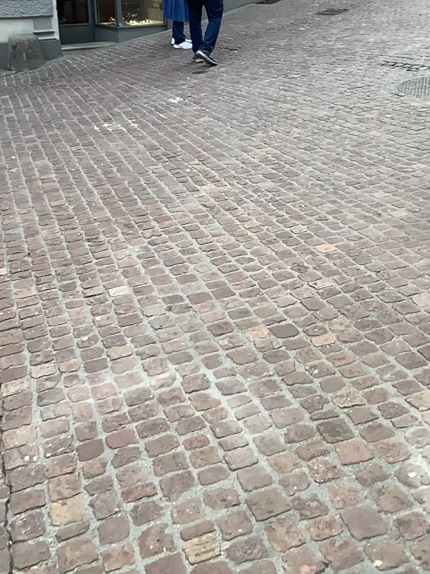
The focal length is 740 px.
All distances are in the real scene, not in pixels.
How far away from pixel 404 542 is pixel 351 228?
7.18ft

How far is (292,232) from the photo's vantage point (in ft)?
12.7

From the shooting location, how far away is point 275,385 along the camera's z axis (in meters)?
2.60

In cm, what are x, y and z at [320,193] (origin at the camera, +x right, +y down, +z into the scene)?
(63, -56, 437)

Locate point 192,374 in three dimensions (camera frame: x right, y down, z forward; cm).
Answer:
(-8, 32, 271)

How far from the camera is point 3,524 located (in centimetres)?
212

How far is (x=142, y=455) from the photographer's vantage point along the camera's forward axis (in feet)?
7.61

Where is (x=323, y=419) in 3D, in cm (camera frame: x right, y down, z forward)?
(35, 43, 239)

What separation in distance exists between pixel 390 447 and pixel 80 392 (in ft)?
3.64

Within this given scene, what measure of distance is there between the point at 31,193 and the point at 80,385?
2.49m

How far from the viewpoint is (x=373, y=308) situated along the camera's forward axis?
3.05 metres

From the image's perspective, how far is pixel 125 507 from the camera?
6.95 feet

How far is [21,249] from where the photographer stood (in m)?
4.03

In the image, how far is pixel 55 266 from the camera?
3.77 m

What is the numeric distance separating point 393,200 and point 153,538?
273 centimetres

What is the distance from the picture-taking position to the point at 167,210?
4351 mm
